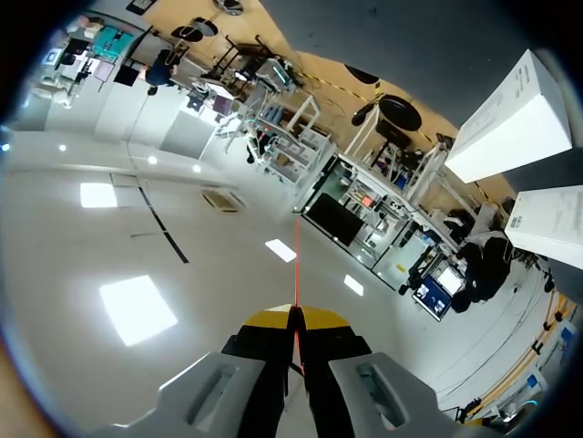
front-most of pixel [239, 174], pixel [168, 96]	pixel [168, 96]
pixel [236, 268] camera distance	256 centimeters
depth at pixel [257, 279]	264 centimeters
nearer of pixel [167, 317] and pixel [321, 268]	pixel [167, 317]
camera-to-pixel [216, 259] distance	245 centimeters
